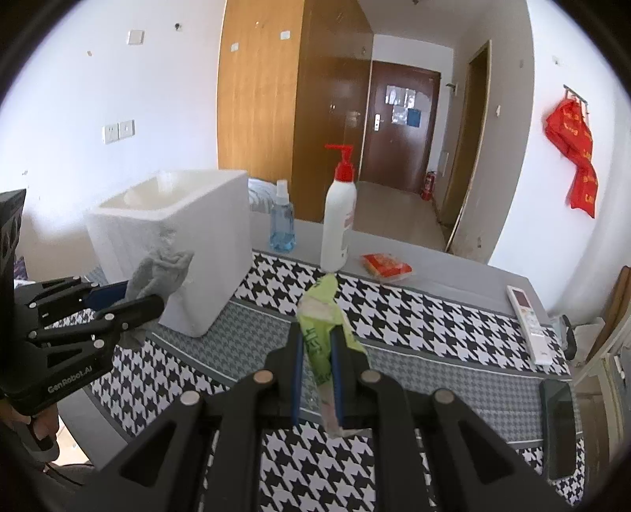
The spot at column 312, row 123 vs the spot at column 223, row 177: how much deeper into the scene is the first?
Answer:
115.6 centimeters
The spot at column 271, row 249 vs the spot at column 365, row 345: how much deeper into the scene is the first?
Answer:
16.3 centimeters
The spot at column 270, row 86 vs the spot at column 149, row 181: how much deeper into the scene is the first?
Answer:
81.4 centimeters
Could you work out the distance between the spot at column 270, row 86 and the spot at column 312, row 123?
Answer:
41.9 centimeters
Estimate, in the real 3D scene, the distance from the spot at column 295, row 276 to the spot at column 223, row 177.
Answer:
18.5 centimeters
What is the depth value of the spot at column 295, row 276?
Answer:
38.0 centimeters
